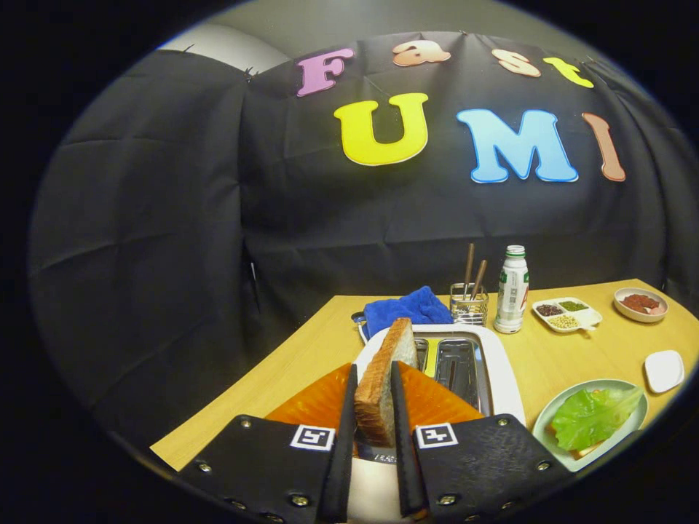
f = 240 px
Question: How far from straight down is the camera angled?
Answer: ~76 degrees

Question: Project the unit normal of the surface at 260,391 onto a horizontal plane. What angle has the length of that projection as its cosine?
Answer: ~90 degrees

